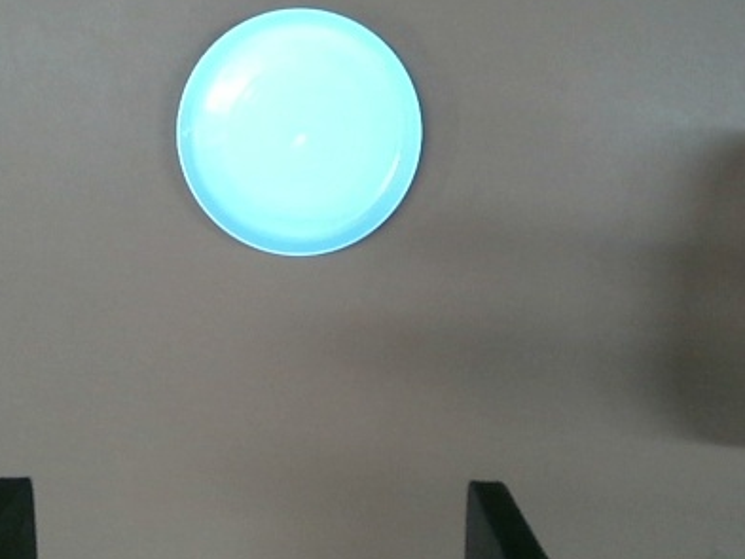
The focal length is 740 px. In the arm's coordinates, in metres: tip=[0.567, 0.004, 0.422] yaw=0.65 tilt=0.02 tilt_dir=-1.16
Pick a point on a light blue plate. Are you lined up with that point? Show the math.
Light blue plate: pixel (300, 108)
Where the gripper would land: (286, 264)
Error right in the picture ≈ 0.014 m
Error up in the picture ≈ 0.123 m
Picture right, in the arm's axes = (cos(yaw), sin(yaw)) = (cos(0.65), sin(0.65)) = (0.796, 0.605)
Picture up, in the arm's axes = (-sin(yaw), cos(yaw)) = (-0.605, 0.796)
Move = error right × picture right + error up × picture up = 0.014 × (0.796, 0.605) + 0.123 × (-0.605, 0.796) = (-0.063, 0.106) m
Target = tip + move = (0.567, 0.004) + (-0.063, 0.106) = (0.504, 0.110) m
Distance to move = √((-0.063)² + 0.106²) = 0.123 m
Lined up (within 0.02 m)? 0.123 ≥ 0.02, so no
